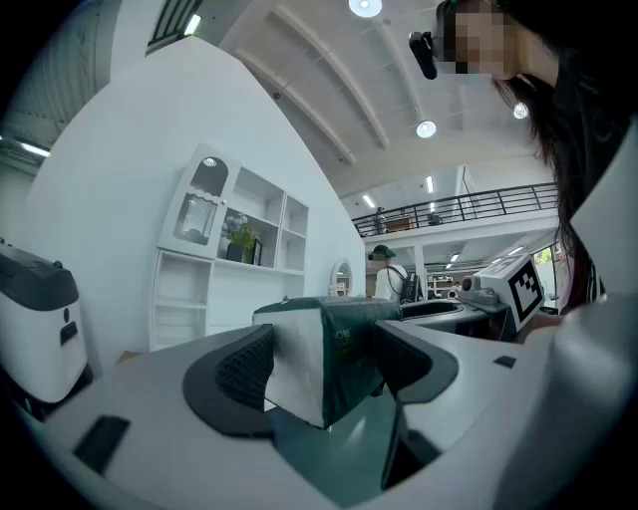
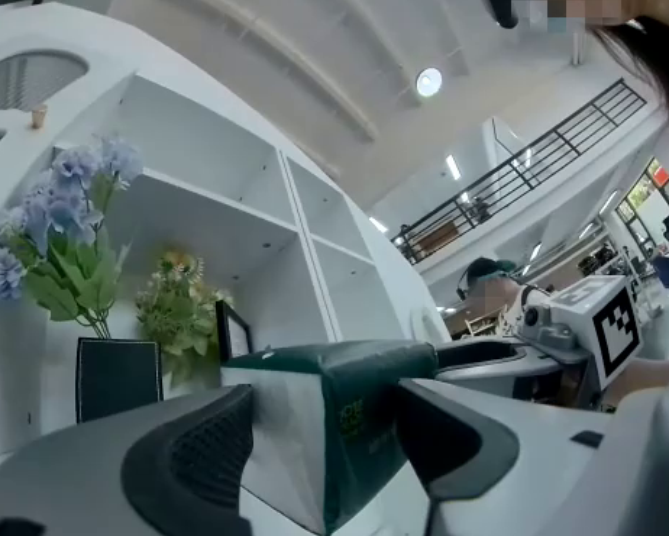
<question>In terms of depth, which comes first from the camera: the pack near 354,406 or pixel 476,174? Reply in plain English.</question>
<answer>In the depth comparison of the pack near 354,406 and pixel 476,174, the closer one is the pack near 354,406.</answer>
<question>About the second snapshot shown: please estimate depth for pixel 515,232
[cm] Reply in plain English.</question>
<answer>The distance between the camera and pixel 515,232 comes out to 317.8 cm.</answer>
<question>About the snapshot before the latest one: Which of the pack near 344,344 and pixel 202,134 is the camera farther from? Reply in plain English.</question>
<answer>Of the pack near 344,344 and pixel 202,134, the one farther from the camera is pixel 202,134.</answer>
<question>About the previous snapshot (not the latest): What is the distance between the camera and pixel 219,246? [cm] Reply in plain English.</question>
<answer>The camera is separated from pixel 219,246 by 93.7 cm.</answer>
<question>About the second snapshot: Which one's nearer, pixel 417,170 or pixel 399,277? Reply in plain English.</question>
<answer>Of the two, pixel 417,170 and pixel 399,277, the one nearest the camera is pixel 399,277.</answer>
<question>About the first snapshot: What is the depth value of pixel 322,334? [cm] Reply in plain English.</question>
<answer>From where the picture was taken, pixel 322,334 is about 6.8 cm away.</answer>
